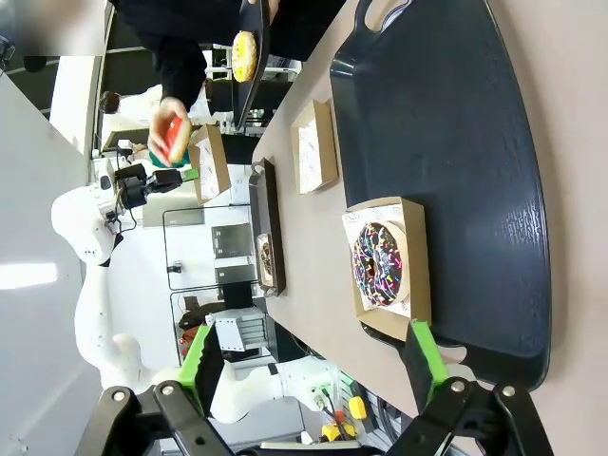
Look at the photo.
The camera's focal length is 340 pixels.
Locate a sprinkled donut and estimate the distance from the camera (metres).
(380, 264), 0.36 m
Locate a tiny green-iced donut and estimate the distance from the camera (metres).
tiny green-iced donut not visible
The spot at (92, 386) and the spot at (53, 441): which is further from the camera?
spot at (92, 386)
